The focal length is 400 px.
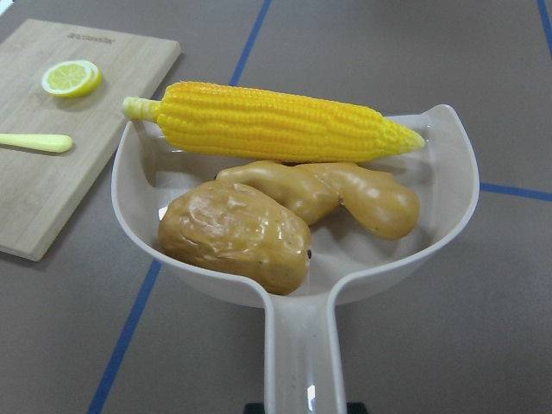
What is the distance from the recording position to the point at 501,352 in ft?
1.03

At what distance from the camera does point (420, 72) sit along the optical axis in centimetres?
50.7

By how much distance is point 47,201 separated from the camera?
0.40 metres

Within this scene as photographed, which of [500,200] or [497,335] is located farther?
[500,200]

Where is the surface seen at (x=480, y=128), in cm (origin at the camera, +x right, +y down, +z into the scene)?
(22.9, -9.1, 44.9)

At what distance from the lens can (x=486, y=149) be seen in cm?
43.1

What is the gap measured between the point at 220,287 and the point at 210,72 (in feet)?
1.34

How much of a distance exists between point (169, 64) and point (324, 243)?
39.2 cm

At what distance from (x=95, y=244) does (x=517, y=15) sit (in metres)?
0.63

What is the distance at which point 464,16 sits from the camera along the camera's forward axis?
0.57m

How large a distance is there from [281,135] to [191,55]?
360 millimetres

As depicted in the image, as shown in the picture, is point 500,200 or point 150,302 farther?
point 500,200

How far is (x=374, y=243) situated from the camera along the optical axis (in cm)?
24.9

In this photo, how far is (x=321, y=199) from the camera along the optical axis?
241 mm

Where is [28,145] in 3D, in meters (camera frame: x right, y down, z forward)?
(-0.268, -0.069, 0.434)

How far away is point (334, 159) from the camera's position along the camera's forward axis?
260 mm

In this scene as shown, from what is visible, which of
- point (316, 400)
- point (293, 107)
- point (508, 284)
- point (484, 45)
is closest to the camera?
point (316, 400)

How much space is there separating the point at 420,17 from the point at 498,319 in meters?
0.44

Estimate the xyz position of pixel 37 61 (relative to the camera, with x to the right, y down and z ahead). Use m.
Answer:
(-0.316, -0.195, 0.528)

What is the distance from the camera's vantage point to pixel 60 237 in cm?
39.1

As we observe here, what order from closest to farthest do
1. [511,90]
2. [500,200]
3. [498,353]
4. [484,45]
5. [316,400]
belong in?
[316,400] < [498,353] < [500,200] < [511,90] < [484,45]

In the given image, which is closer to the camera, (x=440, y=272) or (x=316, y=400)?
(x=316, y=400)
